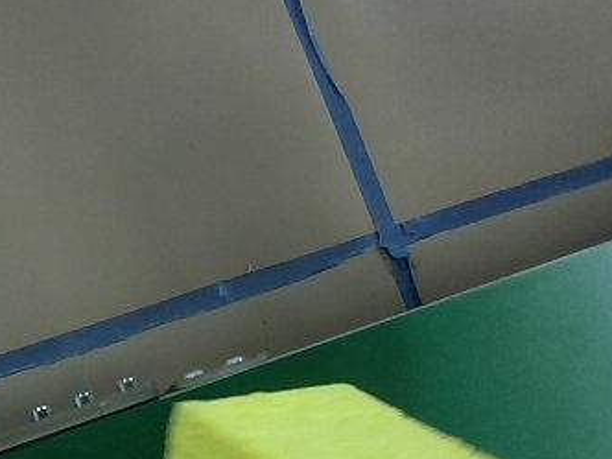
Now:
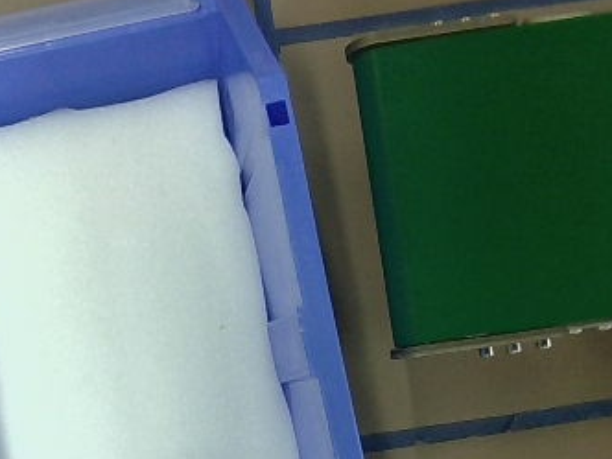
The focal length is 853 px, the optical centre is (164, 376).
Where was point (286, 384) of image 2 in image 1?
out of view
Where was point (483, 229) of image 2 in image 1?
out of view
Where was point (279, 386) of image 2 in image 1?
out of view
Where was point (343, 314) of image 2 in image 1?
out of view
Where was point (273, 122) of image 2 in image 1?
out of view
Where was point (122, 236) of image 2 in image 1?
out of view
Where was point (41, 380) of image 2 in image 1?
out of view
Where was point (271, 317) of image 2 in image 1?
out of view
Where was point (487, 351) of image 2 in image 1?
out of view
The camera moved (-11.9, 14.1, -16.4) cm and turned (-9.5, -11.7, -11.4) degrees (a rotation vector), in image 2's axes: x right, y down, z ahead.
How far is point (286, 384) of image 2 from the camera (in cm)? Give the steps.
Match in image 1: out of view, so can't triangulate
Depth by eye ≈ 43.9 cm
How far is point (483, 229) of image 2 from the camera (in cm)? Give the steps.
Match in image 1: out of view, so can't triangulate
Depth by eye ≈ 41.7 cm
